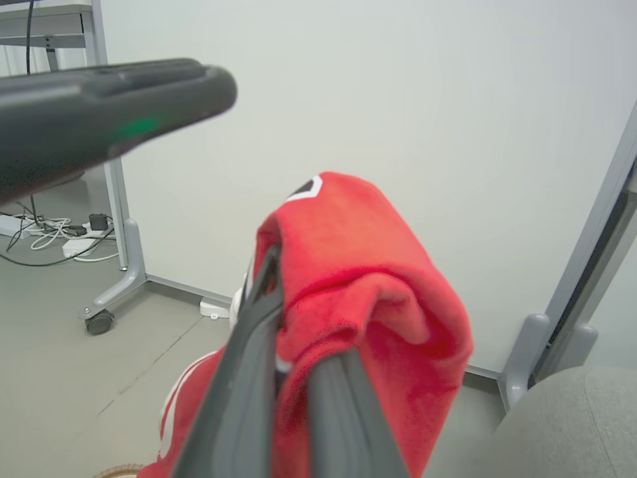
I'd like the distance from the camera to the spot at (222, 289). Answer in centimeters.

83 cm

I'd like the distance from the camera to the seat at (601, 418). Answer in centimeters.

32 cm

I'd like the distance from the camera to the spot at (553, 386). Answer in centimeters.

40 cm

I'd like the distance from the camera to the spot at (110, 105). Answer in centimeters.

9 cm

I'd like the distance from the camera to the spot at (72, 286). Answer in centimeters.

93 cm

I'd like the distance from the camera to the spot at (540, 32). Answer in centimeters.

46 cm

